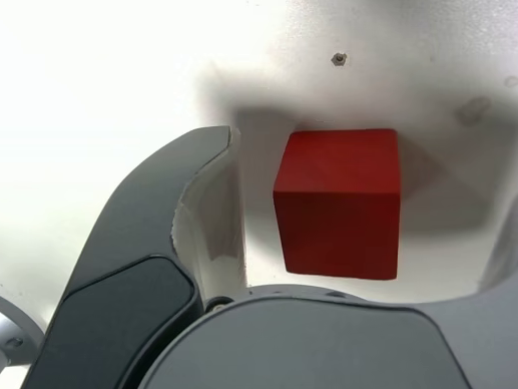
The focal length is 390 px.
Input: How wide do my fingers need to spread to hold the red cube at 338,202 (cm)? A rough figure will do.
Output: About 4 cm.
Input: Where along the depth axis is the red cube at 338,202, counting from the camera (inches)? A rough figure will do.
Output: About 5 in.
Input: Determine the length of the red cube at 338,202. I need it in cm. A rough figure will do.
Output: About 5 cm.
